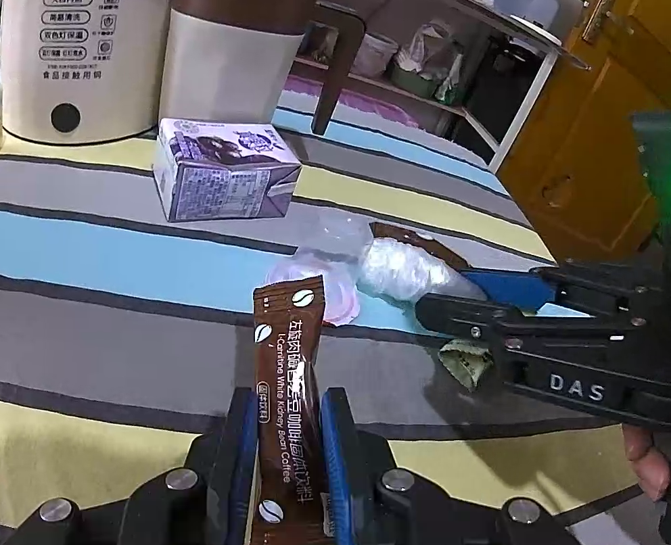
Going straight from the surface at <106, 377> to the surface at <361, 370> covers 0.105 m.
Between the surface at <382, 55> and the surface at <424, 325>, the greater distance from the camera belongs to the surface at <382, 55>.
Measured from the camera, the surface at <106, 377> is 0.131 m away.
The surface at <0, 245> sits 0.150 m from the camera.
Seen from the camera, the surface at <498, 185> lies at a depth of 0.428 m.
Between the surface at <361, 370> and the surface at <519, 146>, the object deeper in the scene is the surface at <519, 146>.
The surface at <498, 185> and the surface at <382, 55> are 0.833 m apart.
